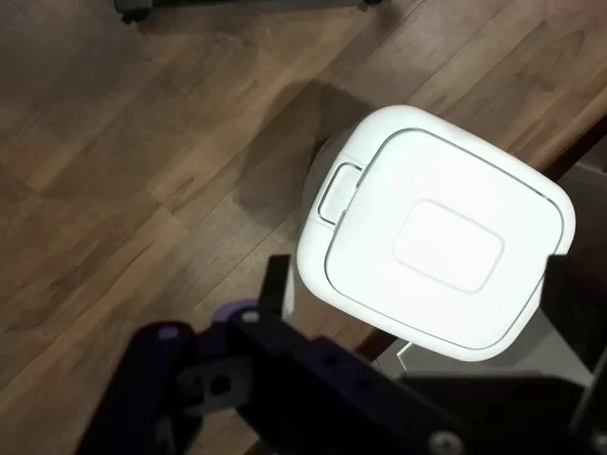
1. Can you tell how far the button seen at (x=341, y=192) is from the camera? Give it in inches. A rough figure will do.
25 inches.
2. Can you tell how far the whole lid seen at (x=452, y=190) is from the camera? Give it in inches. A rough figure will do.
25 inches.
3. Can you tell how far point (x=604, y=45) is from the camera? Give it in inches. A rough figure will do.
48 inches.
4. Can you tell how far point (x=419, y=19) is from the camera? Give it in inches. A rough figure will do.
47 inches.
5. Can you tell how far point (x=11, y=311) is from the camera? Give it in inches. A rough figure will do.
50 inches.
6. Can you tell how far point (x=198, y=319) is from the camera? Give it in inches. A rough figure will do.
52 inches.
